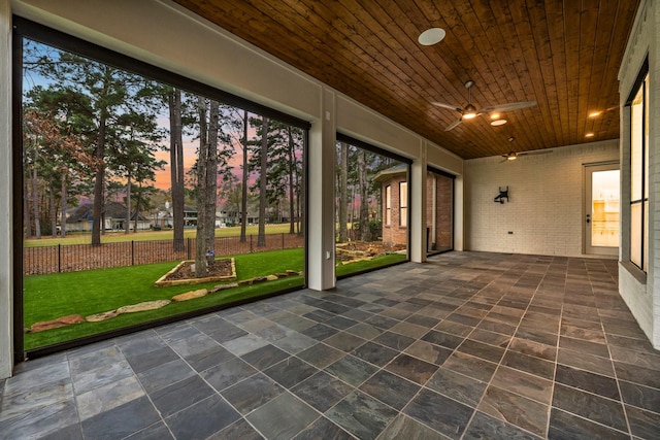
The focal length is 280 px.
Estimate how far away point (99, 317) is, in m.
2.953
